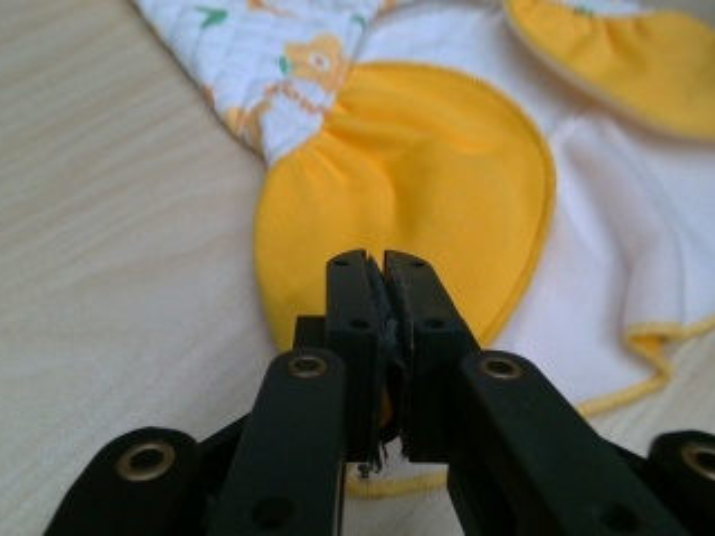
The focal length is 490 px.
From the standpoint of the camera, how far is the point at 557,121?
0.591 ft

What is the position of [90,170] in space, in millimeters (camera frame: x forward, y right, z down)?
(147, -84, -30)

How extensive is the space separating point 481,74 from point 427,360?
0.151m

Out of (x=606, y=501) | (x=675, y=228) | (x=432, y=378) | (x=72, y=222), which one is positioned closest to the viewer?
(x=606, y=501)

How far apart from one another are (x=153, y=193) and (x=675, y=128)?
180mm

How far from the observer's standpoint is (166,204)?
144 millimetres

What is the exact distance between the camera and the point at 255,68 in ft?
0.558

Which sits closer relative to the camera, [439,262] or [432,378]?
[432,378]

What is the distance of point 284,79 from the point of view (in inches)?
6.60

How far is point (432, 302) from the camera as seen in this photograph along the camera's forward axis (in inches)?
3.34

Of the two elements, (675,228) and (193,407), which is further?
(675,228)

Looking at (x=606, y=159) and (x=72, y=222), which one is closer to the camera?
(x=72, y=222)

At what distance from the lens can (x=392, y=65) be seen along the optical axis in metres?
0.180

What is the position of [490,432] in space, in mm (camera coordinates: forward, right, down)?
(61, 17, 21)

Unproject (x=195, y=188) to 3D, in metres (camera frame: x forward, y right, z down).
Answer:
(0.149, -0.051, -0.025)

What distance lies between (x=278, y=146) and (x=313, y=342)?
87 mm

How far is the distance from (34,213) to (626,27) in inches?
9.24

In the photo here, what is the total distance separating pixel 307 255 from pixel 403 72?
93 millimetres

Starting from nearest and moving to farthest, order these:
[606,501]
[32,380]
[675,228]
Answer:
[606,501] → [32,380] → [675,228]

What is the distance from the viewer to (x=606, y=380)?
133mm

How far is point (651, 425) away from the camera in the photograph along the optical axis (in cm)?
12.9

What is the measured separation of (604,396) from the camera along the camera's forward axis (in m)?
0.130

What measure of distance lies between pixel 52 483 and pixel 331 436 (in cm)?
8.3
